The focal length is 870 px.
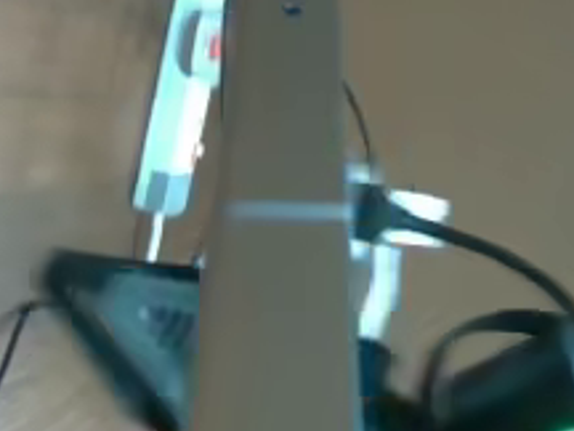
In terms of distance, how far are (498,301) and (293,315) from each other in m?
0.904

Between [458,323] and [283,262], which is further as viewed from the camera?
[458,323]

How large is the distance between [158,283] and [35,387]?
0.990ft

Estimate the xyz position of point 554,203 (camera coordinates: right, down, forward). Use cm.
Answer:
(28.8, -1.4, 93.3)

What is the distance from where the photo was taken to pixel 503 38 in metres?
0.926

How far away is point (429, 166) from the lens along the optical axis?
959mm

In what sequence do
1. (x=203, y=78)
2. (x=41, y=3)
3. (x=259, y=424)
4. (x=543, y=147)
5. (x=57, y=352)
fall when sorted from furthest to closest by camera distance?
1. (x=543, y=147)
2. (x=203, y=78)
3. (x=57, y=352)
4. (x=41, y=3)
5. (x=259, y=424)

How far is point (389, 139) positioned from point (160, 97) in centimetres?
42.2

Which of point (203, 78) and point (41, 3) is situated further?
point (203, 78)

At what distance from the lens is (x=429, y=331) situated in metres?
0.969

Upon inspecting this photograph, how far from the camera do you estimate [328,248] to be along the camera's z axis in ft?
0.272

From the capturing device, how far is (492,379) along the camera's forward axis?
0.341 meters

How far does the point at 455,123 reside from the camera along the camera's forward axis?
947mm

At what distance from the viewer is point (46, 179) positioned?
480 millimetres

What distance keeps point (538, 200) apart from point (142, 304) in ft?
2.429

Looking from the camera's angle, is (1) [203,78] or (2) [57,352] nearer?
(2) [57,352]

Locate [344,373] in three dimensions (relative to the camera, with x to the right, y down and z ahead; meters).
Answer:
(0.005, 0.014, 0.075)

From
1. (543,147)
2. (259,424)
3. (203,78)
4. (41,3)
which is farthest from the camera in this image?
(543,147)

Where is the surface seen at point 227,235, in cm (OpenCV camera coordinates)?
(-0.6, 0.2, 8.4)

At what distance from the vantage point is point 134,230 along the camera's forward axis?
24.48 inches

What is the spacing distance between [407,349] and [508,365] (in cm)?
64.5

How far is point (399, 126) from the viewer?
0.963m

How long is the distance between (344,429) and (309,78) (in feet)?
0.137
